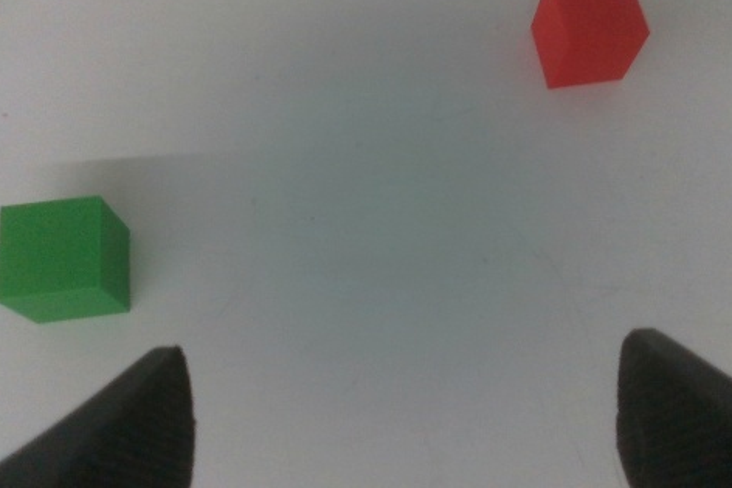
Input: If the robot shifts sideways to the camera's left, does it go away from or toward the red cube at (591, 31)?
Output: away from
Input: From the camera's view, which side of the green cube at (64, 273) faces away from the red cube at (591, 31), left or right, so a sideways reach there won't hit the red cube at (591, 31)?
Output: left
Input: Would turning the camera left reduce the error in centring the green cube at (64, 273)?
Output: yes
